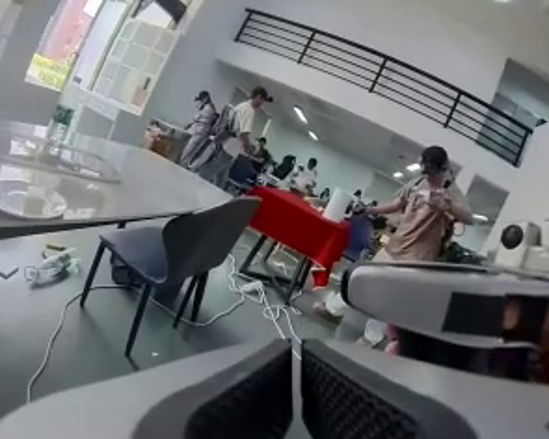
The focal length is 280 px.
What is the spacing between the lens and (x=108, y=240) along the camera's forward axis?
1.06 metres

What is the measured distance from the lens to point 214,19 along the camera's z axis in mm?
4373

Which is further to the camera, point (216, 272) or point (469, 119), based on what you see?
point (469, 119)

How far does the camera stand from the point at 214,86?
538.1 cm

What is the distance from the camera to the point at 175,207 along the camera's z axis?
830 millimetres

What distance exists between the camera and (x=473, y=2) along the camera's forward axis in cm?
373.2

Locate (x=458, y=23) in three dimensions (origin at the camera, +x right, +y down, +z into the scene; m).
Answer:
(3.430, -3.661, 3.912)

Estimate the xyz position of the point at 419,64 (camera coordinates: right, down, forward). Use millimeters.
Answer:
(2616, -2807, 4261)

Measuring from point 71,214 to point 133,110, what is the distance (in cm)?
316.6

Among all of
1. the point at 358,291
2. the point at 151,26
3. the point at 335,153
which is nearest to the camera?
the point at 358,291

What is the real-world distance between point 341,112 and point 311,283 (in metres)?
3.47

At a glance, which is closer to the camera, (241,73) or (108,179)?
(108,179)

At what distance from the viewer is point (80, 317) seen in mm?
1119

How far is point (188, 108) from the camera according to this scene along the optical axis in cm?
505.7

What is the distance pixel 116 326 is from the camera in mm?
1187

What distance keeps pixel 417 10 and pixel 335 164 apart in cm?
388.8

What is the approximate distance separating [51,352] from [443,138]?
17.601 ft

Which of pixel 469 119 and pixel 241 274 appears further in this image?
pixel 469 119

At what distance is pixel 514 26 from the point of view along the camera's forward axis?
3.57 m

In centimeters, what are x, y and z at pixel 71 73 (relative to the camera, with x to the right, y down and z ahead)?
(-315.3, -217.9, 349.1)

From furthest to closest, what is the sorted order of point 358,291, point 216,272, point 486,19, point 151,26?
point 486,19 > point 151,26 > point 216,272 > point 358,291

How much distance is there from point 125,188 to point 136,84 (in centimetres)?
319.9

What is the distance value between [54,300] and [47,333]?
0.21m
